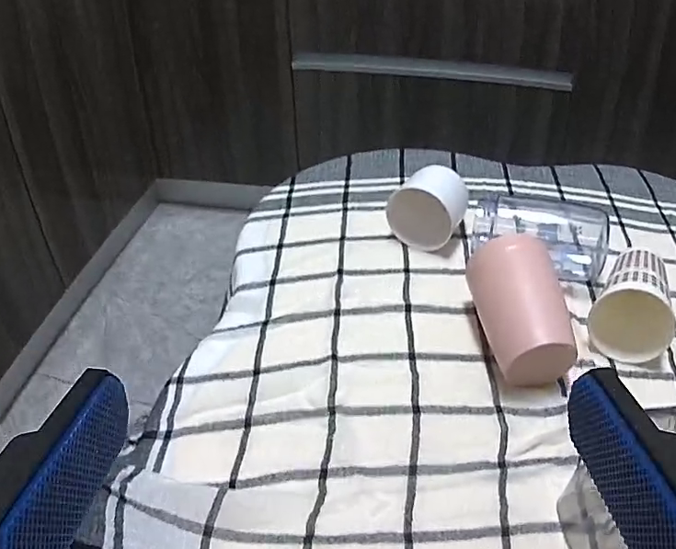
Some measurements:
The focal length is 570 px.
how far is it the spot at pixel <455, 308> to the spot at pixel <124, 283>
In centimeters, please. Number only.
98.1

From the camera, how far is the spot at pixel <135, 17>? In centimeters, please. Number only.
114.5

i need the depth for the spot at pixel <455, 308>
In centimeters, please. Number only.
49.0

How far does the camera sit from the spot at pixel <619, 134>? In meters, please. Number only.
1.100

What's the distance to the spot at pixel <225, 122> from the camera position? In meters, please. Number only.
1.292

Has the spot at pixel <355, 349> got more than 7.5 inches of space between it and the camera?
yes

